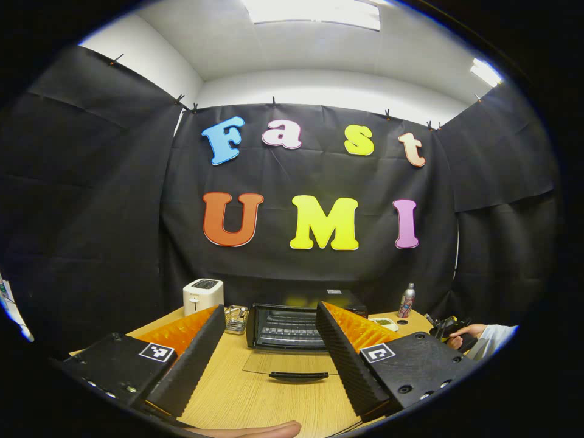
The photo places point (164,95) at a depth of 805 mm.
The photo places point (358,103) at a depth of 1160 mm.
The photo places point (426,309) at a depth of 799 mm.
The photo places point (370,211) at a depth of 918 mm.
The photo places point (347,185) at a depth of 955 mm.
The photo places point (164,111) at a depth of 841 mm.
